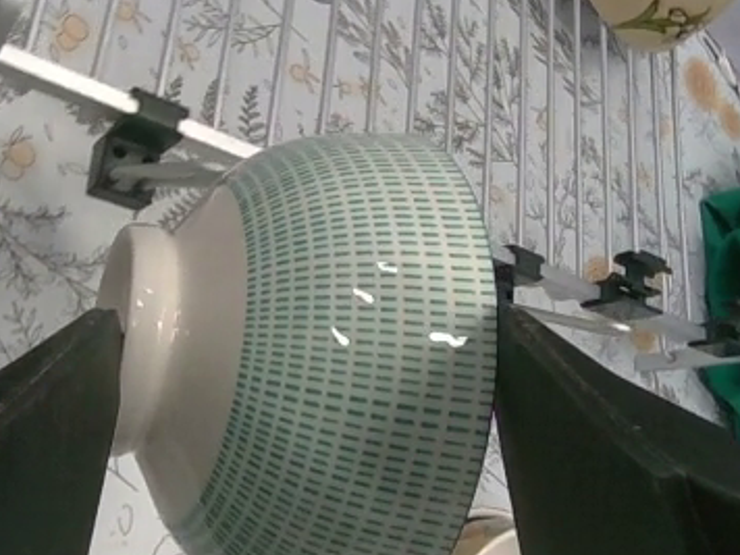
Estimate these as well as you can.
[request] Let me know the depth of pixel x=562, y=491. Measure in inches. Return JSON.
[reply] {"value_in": 4.2}
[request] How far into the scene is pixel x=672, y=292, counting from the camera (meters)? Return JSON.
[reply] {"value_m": 0.537}
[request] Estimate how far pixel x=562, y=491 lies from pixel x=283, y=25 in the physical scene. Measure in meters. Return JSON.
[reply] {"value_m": 0.320}
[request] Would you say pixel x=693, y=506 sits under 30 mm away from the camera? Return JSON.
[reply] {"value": false}
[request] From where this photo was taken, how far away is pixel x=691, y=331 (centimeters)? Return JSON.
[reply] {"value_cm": 42.3}
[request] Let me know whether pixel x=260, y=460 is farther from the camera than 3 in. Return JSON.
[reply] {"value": true}
